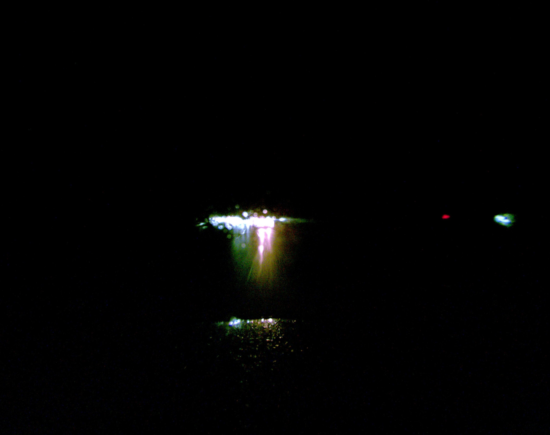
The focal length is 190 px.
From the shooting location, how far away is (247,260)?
788cm

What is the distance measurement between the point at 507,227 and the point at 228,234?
2580 cm

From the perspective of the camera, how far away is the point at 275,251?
9.67m

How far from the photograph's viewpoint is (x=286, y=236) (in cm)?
1594

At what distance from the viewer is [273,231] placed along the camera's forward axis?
74.5 ft

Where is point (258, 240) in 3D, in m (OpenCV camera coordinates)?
(-1.24, 1.54, 14.02)

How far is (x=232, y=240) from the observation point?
1501 centimetres

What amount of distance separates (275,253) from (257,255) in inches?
33.1

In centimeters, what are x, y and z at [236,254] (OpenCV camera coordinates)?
(-191, 167, 929)

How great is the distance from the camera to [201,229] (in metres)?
21.6

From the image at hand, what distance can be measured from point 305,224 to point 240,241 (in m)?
20.7

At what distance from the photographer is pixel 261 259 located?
25.5 feet

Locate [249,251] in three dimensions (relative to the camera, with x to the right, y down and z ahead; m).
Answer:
(-1.38, 1.63, 9.83)

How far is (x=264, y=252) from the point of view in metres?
9.39

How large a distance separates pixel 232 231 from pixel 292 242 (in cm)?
1359

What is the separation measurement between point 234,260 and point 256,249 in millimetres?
2393

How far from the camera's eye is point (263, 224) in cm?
3120
